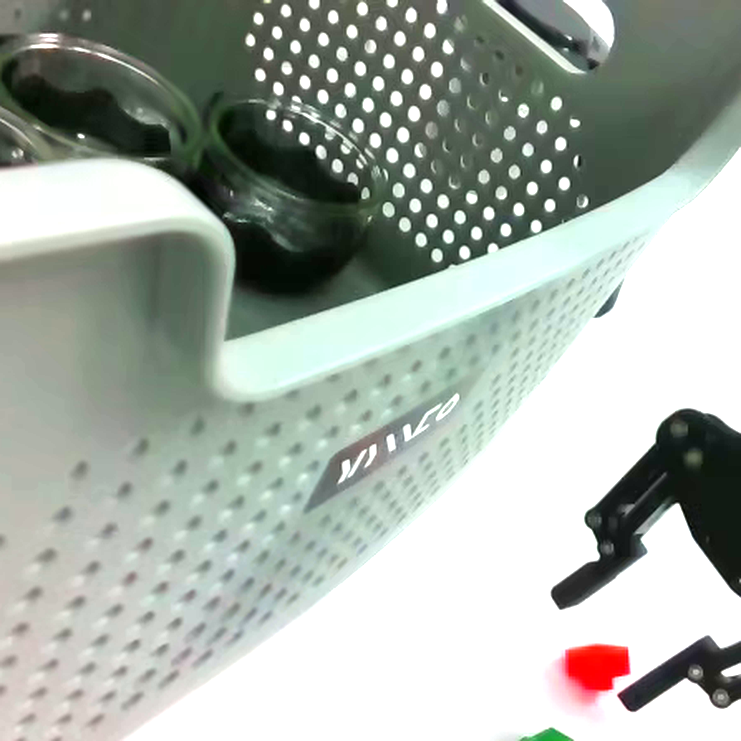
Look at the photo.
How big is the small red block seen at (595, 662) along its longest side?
About 21 mm
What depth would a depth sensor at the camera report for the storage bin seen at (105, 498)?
About 147 mm
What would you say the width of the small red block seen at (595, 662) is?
About 15 mm
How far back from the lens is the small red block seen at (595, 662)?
About 340 mm
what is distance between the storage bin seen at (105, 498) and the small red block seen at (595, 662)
About 231 mm
